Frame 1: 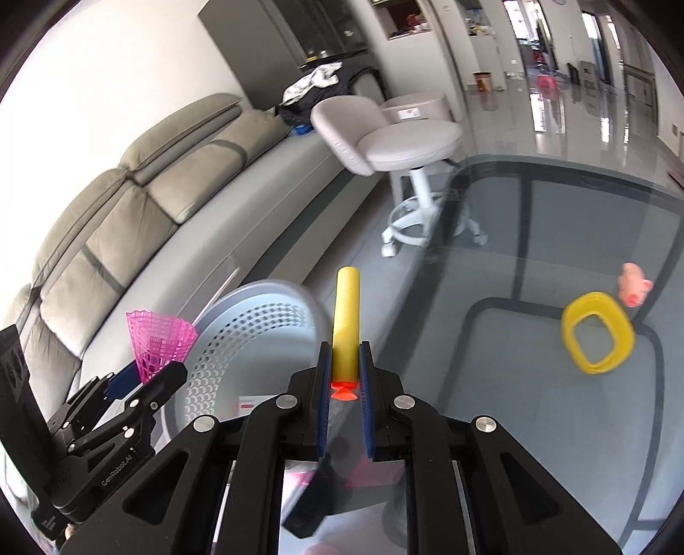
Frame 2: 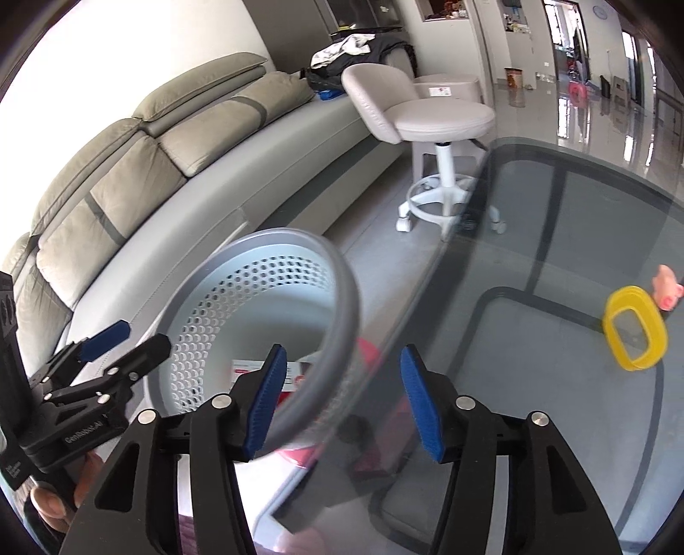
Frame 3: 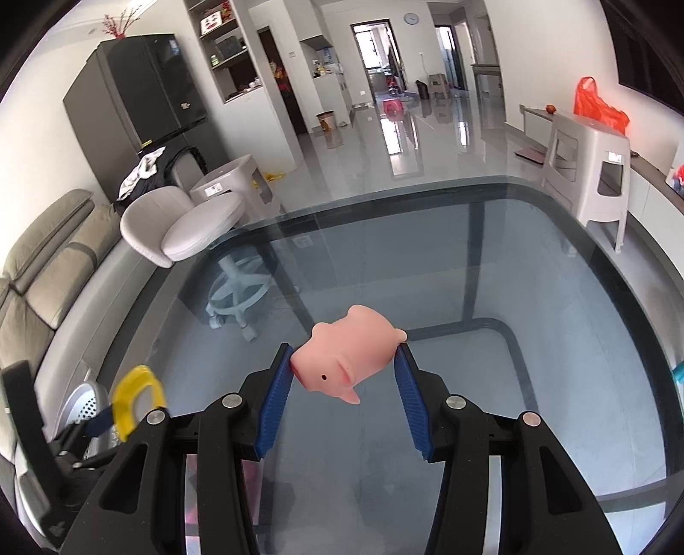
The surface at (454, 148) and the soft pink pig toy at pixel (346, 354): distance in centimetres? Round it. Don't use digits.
two hundred thirty-six centimetres
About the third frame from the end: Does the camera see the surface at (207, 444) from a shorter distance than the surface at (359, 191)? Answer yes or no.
yes
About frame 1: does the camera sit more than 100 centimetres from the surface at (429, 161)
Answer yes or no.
no
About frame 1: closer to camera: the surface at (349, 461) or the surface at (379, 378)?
the surface at (379, 378)
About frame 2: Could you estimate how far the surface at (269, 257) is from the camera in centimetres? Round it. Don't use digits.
thirty-three centimetres
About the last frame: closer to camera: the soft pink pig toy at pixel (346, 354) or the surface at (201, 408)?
the soft pink pig toy at pixel (346, 354)
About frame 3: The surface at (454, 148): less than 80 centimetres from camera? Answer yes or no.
no
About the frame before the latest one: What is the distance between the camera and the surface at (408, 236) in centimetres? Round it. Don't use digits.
eighty-seven centimetres
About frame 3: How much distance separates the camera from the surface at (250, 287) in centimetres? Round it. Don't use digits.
thirty-eight centimetres
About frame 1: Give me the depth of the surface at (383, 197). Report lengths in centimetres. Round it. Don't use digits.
one hundred twenty-three centimetres
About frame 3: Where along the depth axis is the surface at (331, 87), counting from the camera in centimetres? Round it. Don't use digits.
two hundred ninety-three centimetres
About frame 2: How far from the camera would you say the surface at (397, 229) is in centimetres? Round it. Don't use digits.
eighty-nine centimetres
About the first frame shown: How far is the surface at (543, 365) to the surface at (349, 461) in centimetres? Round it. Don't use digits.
nineteen centimetres
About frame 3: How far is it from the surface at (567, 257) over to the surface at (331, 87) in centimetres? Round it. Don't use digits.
three hundred ninety-five centimetres
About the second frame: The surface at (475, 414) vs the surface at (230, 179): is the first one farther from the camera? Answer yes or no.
no
